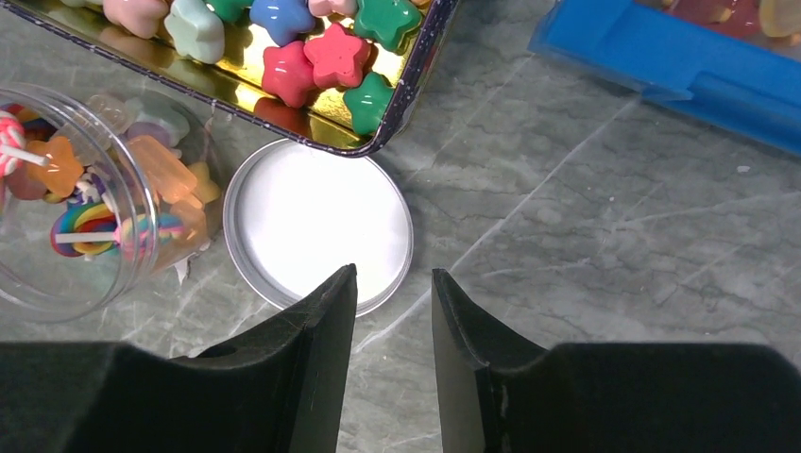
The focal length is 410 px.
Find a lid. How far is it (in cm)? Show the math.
Position in the image: (315, 216)
Edge pixels: (224, 211), (410, 252)
Span in pixels = √((410 - 224)² + (252 - 211)²) = 190 px
True span ≈ 8.7 cm
Depth = focal length · true span / span in pixels = 410 · 8.7 / 190 = 18.8 cm
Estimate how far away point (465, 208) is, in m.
0.177
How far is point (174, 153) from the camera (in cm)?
16.6
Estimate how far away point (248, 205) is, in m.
0.189
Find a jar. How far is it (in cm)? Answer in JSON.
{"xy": [140, 189], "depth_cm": 14.2}
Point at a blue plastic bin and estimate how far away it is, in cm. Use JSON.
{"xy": [702, 73], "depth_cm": 10.0}
